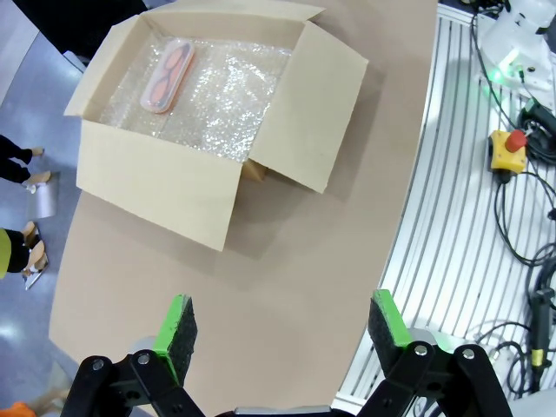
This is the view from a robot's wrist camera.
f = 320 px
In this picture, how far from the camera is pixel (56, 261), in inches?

About 63.1 inches

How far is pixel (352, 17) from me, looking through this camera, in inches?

About 20.7 inches

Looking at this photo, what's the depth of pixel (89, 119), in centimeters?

About 51.7 centimeters

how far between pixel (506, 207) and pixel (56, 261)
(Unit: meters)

About 2.158 meters

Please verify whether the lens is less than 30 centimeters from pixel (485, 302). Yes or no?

No

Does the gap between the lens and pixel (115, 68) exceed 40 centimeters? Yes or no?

Yes

